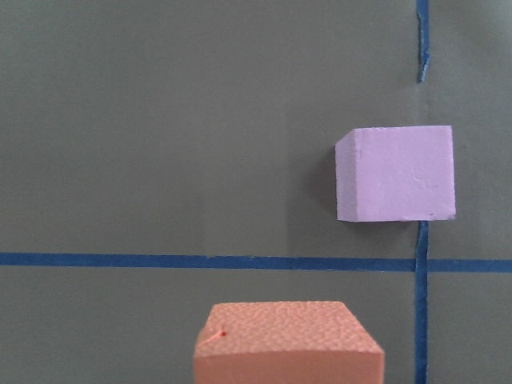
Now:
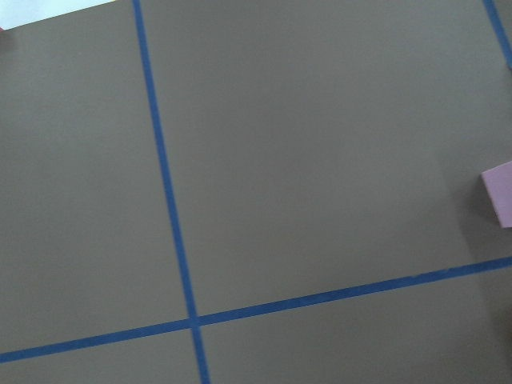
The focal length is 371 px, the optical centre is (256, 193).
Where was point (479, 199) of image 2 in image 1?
[320, 177]
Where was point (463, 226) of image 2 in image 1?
[289, 207]
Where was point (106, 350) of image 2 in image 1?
out of view
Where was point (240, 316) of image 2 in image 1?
out of view
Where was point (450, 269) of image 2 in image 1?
[257, 256]
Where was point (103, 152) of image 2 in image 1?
out of view
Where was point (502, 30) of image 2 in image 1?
out of view
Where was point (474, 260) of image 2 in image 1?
[288, 252]
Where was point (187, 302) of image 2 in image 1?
out of view
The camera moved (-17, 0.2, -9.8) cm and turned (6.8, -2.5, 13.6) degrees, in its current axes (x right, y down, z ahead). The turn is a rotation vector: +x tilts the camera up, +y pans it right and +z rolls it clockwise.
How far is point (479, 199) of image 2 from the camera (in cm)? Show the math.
Same point in image 1: (320, 177)
Lens distortion: small
Without the rotation = (320, 177) rotated by (-6.8, 2.5, -13.6) degrees = (336, 204)
Disparity in x = 336 - 479 = -143 px
Pixels from centre = 336 - 256 = 80 px
Depth = (focal length · move right - pixels from centre · move ahead) / disparity = (371 · (-17) - 80 · (-9.8)) / (-143) = (-6307 - (-784)) / (-143) = -5523 / (-143) = 38.6 cm
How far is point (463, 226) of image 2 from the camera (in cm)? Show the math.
Same point in image 1: (289, 207)
Lens distortion: small
Without the rotation = (289, 207) rotated by (-6.8, 2.5, -13.6) degrees = (313, 241)
Disparity in x = 313 - 463 = -150 px
Pixels from centre = 313 - 256 = 57 px
Depth = (focal length · move right - pixels from centre · move ahead) / disparity = (371 · (-17) - 57 · (-9.8)) / (-150) = (-6307 - (-558.6)) / (-150) = -5748.4 / (-150) = 38.3 cm
